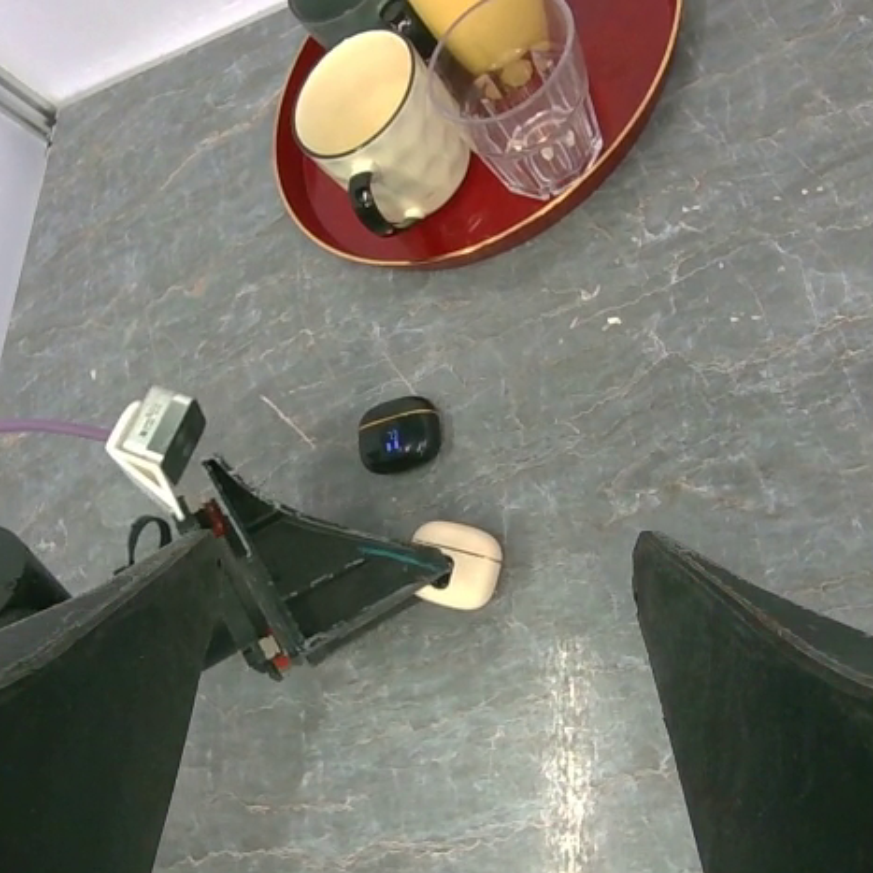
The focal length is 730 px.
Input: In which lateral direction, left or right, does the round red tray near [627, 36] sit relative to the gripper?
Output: Right
